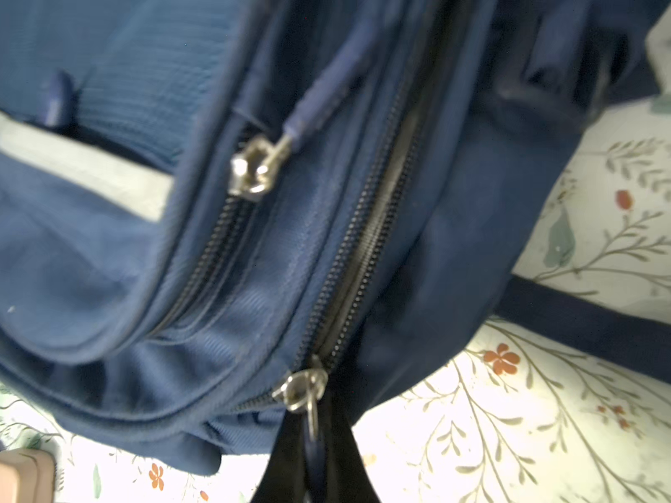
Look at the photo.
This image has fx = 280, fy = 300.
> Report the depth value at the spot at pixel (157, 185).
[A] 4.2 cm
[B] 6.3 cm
B
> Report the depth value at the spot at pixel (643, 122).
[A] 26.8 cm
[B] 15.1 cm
B
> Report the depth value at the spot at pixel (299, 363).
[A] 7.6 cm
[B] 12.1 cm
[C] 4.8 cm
A
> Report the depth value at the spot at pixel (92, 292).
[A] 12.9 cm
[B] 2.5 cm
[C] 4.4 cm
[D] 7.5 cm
D
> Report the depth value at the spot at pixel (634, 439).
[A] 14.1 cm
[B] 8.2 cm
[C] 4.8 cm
A
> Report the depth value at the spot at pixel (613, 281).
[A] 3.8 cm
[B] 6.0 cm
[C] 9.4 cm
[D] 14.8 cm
D
